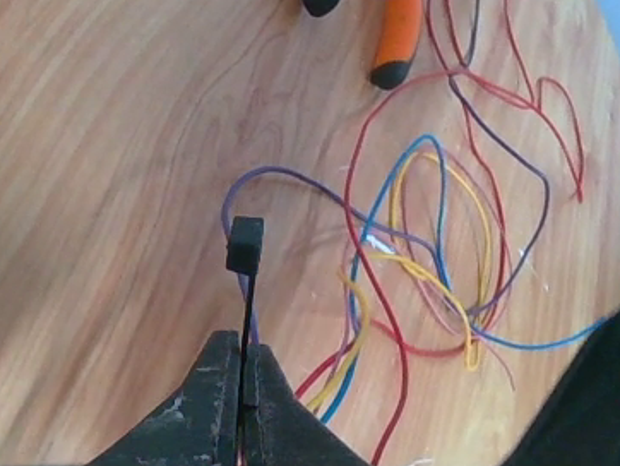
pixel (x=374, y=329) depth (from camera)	26.4 centimeters.
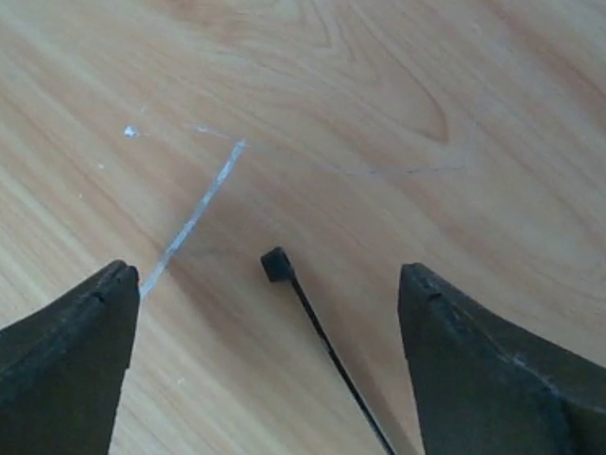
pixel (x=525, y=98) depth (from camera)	15.6 centimeters.
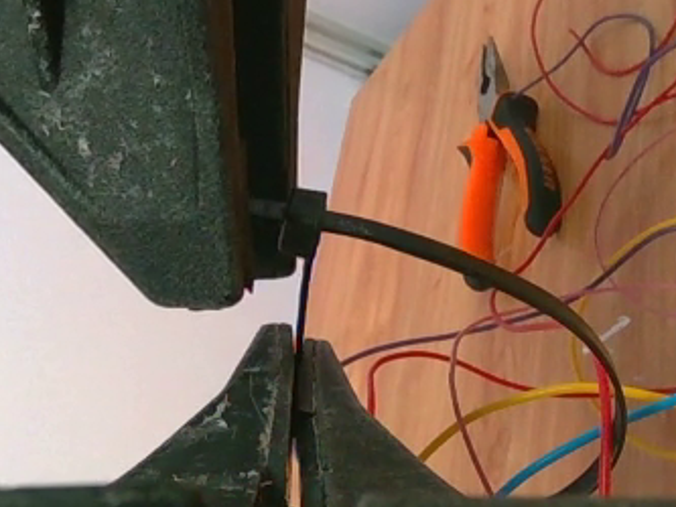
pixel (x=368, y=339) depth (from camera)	53.3 centimeters.
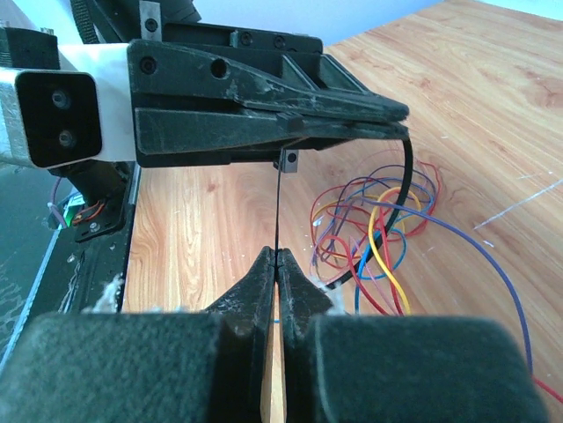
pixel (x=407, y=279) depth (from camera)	29.2 centimeters.
